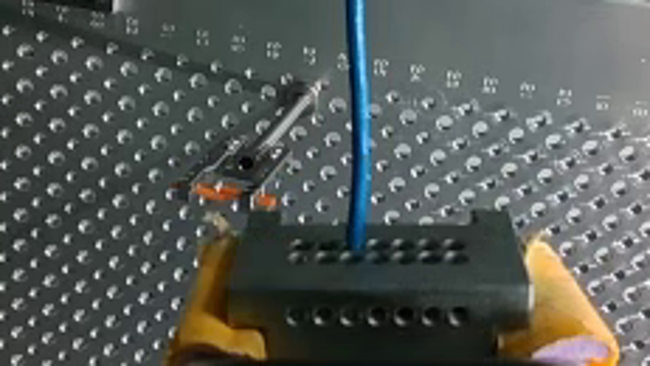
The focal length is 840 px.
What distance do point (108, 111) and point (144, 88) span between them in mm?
26

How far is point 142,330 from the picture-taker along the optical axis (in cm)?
53.6

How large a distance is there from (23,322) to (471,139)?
0.995 feet

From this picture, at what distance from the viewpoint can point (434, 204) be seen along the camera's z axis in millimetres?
478

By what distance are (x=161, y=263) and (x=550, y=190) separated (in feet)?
0.765

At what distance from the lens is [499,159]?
0.463 meters

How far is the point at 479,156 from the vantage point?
0.465m

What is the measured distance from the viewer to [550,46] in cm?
43.9

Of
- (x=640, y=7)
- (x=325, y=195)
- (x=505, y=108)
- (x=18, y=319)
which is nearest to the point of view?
(x=640, y=7)

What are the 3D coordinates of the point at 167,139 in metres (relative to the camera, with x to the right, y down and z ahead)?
(-0.090, -0.025, 0.491)

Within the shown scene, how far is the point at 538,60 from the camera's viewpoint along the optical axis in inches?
17.42

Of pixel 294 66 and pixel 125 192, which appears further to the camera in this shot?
pixel 125 192

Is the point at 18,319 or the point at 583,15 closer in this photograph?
the point at 583,15

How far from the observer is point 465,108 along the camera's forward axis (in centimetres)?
45.9

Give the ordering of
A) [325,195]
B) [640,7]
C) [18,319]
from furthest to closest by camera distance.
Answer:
[18,319], [325,195], [640,7]

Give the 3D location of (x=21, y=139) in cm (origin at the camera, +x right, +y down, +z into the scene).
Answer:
(-17.8, -2.6, 50.6)

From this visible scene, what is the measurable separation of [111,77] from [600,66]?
27.0 centimetres

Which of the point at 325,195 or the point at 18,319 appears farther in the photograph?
the point at 18,319

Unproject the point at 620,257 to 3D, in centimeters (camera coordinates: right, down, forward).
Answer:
(16.5, 4.2, 46.9)

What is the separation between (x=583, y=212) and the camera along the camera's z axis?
465 mm

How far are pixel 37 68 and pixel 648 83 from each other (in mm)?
338

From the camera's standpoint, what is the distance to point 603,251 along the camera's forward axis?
1.550 ft

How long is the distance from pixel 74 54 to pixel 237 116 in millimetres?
98
